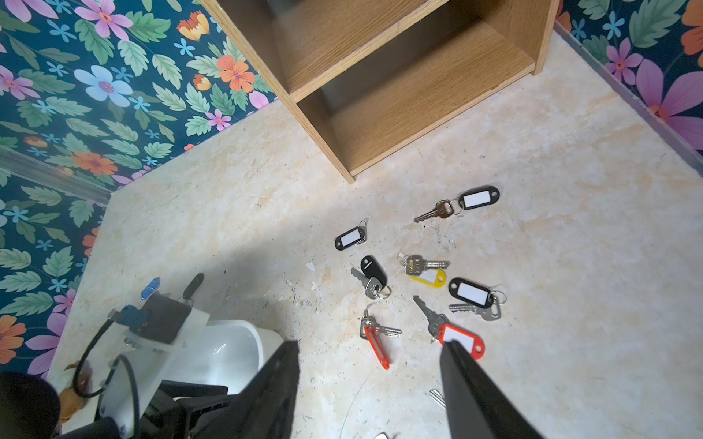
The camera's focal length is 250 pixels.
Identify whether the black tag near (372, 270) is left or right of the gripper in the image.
right
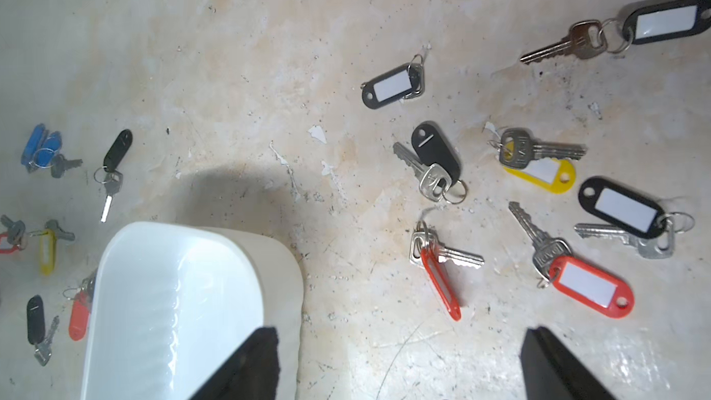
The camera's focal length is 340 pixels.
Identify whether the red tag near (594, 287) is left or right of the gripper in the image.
right
